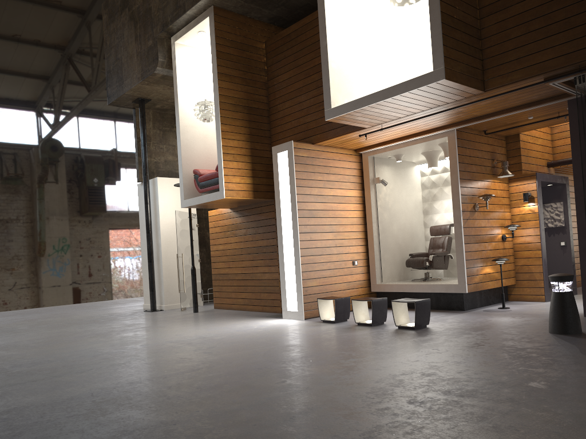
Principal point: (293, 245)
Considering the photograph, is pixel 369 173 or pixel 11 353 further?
pixel 369 173

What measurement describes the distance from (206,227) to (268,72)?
527 centimetres

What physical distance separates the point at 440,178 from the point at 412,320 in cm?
391

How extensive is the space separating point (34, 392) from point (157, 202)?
26.2ft

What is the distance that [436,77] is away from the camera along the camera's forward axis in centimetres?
602

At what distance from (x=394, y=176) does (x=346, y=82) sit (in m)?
3.08

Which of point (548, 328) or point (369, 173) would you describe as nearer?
point (548, 328)

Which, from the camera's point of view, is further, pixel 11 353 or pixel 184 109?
pixel 184 109

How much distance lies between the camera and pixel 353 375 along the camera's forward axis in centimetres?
452

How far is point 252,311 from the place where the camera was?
34.6ft

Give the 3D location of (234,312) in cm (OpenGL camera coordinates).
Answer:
(-121, -142, -1052)

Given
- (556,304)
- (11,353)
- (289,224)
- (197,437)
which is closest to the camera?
(197,437)

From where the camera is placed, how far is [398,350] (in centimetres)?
552

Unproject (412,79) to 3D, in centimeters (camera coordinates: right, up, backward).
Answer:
(149, 205, -628)

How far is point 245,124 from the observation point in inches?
376

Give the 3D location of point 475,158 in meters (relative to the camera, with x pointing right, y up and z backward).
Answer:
(3.13, 1.49, -8.68)

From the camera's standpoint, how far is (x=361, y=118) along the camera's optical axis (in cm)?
748

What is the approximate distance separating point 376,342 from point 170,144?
9187mm

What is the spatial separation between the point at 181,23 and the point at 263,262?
493cm

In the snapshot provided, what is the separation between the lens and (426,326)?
7030mm

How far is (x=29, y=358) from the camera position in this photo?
21.4 ft

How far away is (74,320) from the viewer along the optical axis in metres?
11.0

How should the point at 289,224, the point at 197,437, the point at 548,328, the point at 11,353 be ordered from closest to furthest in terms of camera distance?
the point at 197,437, the point at 548,328, the point at 11,353, the point at 289,224
